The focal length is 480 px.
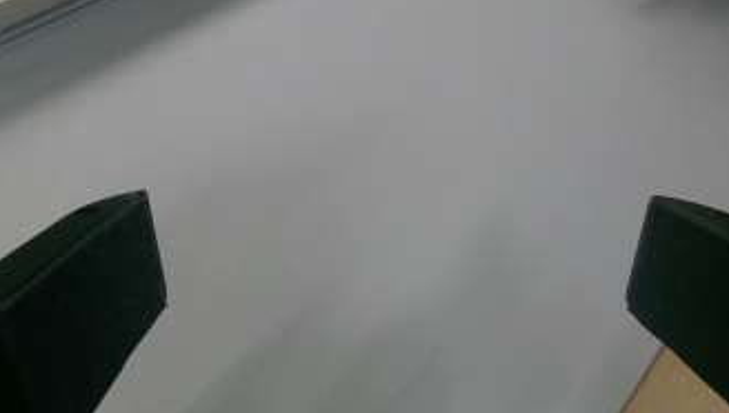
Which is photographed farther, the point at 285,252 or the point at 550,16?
the point at 550,16

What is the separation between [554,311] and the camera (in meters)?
0.14

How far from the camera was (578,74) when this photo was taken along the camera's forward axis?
19.8 cm

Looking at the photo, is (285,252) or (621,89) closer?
(285,252)

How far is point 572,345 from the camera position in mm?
134

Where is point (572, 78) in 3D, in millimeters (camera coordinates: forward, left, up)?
(196, -84, 52)

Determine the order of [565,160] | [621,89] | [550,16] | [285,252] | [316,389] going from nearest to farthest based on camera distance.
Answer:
[316,389] < [285,252] < [565,160] < [621,89] < [550,16]

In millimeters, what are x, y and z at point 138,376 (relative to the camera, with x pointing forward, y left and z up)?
(124, 59, -45)

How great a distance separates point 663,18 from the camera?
0.22 metres

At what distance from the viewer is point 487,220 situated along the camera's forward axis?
156mm

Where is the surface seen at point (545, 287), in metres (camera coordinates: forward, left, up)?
(0.144, -0.054, -0.024)

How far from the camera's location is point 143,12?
0.687ft

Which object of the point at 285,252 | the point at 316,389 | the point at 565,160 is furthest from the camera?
the point at 565,160

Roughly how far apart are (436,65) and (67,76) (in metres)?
0.14

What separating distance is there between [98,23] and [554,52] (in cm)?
19.2

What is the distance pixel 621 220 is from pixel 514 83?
0.07m

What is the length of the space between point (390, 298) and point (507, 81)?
10.6 cm

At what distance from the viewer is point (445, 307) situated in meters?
0.14

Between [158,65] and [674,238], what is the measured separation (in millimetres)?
184

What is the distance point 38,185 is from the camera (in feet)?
0.52

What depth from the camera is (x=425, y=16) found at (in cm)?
21.5

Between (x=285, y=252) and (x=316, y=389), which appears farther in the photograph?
(x=285, y=252)
